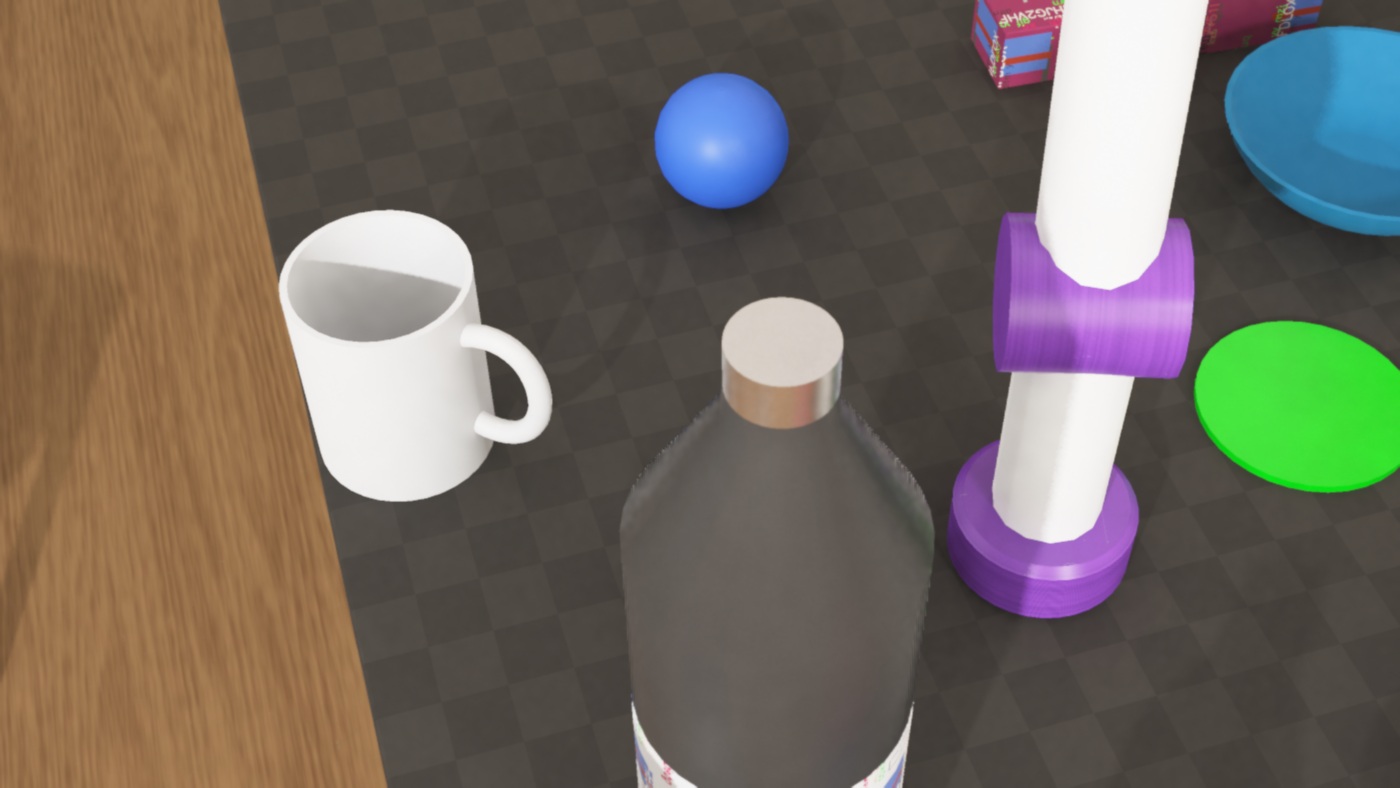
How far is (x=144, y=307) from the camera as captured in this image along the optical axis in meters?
2.172

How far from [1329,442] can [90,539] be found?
57.40 inches

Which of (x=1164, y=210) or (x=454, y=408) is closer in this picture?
(x=1164, y=210)

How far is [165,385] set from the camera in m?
2.092

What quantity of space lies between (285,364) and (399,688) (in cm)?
140.5

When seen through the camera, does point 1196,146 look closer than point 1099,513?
No

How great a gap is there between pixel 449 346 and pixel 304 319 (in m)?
0.076

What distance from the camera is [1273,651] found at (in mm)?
764

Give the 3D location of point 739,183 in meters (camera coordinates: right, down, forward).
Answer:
(0.019, -0.103, 0.903)

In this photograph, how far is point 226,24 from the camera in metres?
1.045

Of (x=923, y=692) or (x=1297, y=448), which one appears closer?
(x=923, y=692)

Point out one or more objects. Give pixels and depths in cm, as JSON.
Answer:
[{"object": "mug", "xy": [408, 385], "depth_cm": 76.6}, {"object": "coaster", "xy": [1302, 406], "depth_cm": 84.5}]

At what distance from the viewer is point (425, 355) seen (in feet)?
2.488

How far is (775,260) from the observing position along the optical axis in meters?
0.917

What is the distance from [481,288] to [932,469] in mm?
240

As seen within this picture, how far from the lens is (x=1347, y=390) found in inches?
33.50

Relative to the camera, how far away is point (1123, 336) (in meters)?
0.656

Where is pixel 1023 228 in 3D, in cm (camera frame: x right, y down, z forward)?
(11.6, -5.9, 66.4)
